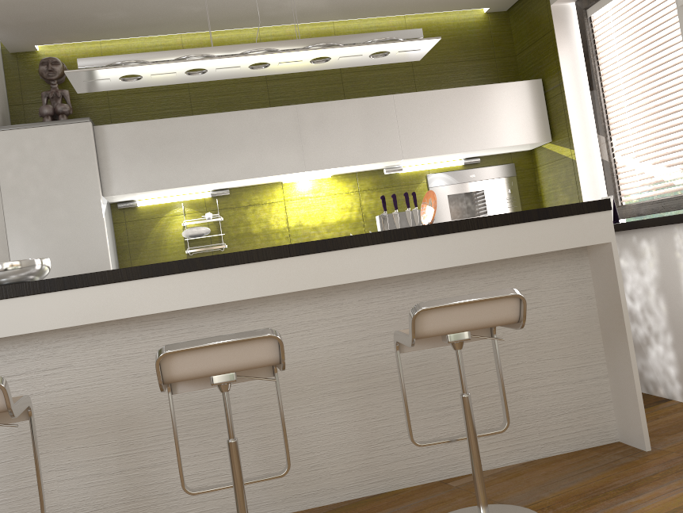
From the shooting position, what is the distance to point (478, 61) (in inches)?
198

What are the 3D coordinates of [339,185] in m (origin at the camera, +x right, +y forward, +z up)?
(-0.01, 4.80, 0.48)

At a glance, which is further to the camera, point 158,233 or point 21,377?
point 158,233

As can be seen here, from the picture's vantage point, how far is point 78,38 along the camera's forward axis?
14.2 ft

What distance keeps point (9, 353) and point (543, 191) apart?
3.63 meters

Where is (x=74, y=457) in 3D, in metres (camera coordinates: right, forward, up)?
(-1.09, 2.88, -0.82)

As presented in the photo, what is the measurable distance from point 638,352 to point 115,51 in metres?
3.77

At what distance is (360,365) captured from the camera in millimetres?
3130

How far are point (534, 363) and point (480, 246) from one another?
66 centimetres

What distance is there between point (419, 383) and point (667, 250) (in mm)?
1652

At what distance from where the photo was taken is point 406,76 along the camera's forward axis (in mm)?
4924

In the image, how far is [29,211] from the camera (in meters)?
3.95

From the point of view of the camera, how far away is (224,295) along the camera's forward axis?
282 centimetres

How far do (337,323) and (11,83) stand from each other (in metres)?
2.81

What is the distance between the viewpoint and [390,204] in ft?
16.0

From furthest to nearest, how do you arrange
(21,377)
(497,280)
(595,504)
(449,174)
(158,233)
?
(449,174) → (158,233) → (497,280) → (21,377) → (595,504)

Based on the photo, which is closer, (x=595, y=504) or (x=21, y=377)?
(x=595, y=504)

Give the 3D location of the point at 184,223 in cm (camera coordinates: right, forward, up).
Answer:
(-101, 450, 21)

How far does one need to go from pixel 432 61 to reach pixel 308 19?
943mm

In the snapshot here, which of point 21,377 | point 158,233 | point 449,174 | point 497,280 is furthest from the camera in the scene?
point 449,174

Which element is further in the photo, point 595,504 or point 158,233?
point 158,233

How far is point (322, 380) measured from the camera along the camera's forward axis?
309 centimetres

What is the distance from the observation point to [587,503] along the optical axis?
8.75 ft
